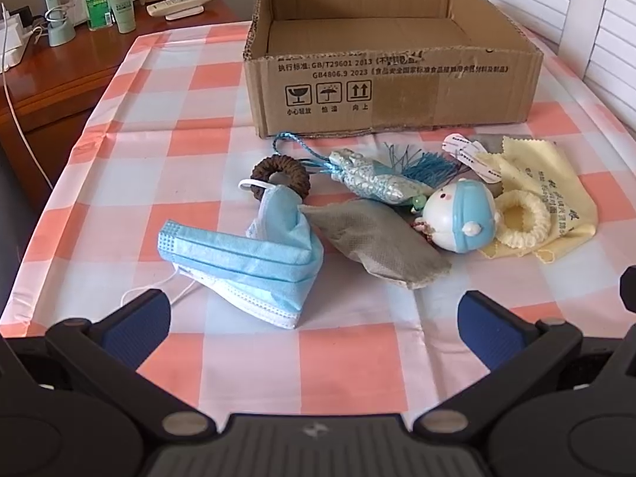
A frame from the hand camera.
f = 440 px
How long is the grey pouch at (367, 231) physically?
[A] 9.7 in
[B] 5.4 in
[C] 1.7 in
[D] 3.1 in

D

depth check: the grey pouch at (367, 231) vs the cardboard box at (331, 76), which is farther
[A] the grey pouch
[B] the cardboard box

B

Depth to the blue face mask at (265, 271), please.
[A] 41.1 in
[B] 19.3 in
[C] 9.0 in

C

